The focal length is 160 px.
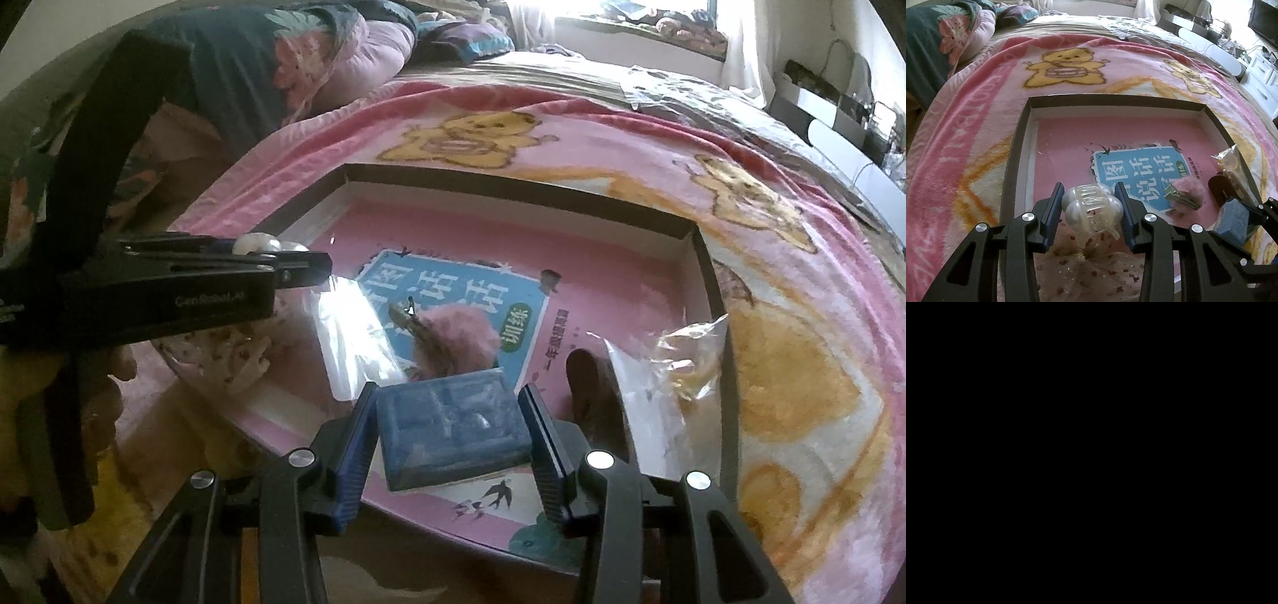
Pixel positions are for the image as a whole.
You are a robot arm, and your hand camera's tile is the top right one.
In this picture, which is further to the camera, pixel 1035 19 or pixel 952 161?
pixel 1035 19

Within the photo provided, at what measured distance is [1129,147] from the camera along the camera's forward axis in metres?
0.198

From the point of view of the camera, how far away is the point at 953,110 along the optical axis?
0.213 meters

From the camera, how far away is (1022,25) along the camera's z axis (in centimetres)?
70.2

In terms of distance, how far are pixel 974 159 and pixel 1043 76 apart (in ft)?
0.678

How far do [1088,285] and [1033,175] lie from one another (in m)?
0.121

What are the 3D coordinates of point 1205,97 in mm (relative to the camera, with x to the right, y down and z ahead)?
(300, -139, 326)

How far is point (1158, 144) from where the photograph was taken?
0.205 m

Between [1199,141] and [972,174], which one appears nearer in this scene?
[972,174]

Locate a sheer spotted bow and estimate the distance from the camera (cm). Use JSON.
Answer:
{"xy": [1089, 269], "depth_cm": 8.9}

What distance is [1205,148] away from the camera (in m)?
0.212

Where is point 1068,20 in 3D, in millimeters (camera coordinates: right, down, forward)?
(-157, -905, 829)

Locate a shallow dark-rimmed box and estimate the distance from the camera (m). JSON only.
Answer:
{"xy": [1016, 144], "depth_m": 0.147}

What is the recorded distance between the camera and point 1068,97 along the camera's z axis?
199 millimetres

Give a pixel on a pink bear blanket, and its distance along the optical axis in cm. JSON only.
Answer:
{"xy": [984, 100], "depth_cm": 23.4}

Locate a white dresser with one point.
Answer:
(1270, 87)

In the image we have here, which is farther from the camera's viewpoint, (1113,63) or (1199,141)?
(1113,63)

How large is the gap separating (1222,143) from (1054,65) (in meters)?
0.374

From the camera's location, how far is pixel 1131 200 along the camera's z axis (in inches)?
3.77

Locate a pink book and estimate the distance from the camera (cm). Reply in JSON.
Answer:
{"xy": [1076, 139], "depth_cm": 19.7}

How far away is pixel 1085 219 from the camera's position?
3.11 inches

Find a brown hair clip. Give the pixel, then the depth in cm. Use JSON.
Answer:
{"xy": [1221, 191], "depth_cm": 15.1}

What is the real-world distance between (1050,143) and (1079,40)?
41.1cm
